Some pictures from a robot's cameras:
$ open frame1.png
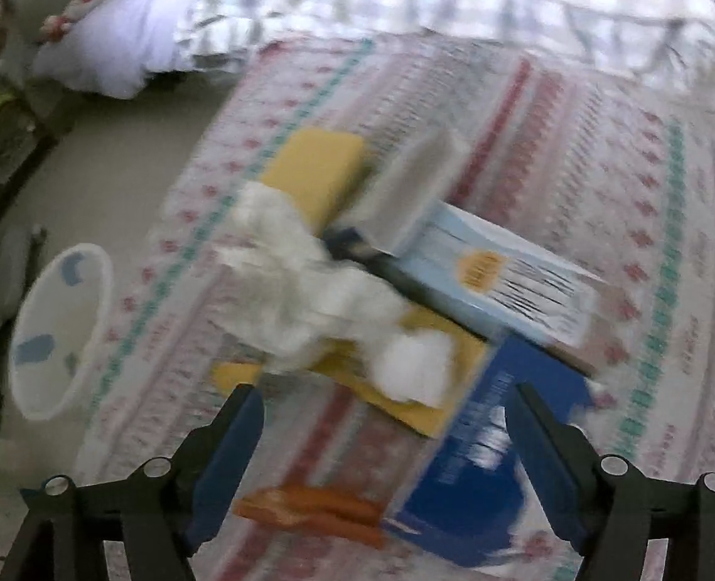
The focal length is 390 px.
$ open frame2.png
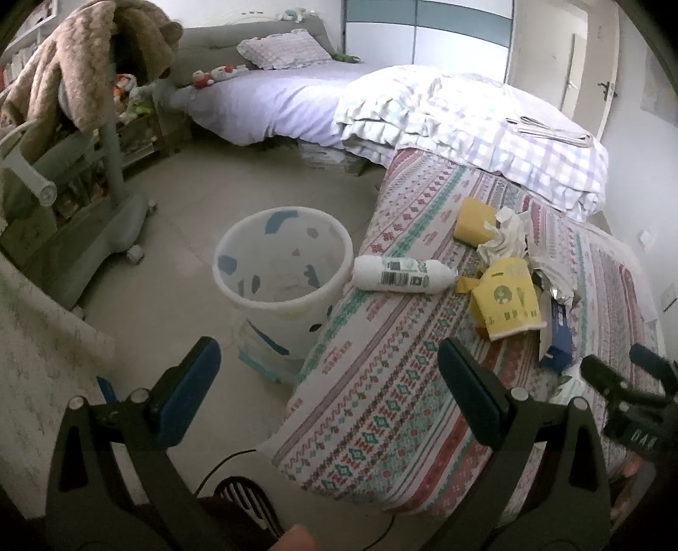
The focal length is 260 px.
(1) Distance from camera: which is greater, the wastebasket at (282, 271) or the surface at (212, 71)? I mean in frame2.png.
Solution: The surface at (212, 71).
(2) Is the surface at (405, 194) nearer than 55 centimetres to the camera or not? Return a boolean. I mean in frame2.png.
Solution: True
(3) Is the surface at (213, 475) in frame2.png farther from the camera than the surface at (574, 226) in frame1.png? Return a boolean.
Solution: True
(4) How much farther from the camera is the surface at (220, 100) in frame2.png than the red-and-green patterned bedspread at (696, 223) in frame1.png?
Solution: 74.0 centimetres.
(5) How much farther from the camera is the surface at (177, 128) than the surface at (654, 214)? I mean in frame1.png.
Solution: Approx. 71.2 centimetres.
